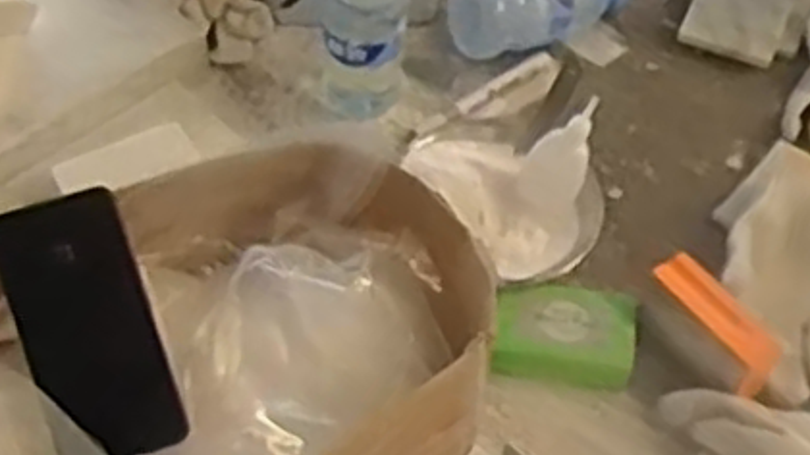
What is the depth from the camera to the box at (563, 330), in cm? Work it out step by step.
Edges: (495, 337), (637, 337)
Physical size across the line of sight ≈ 9.6 cm
Size in pixels = 637 - 495 = 142 px
Focal length ≈ 1140 px
Distance from the camera = focal length * physical size / size in pixels = 1140 * 9.6 / 142 = 77.1 cm
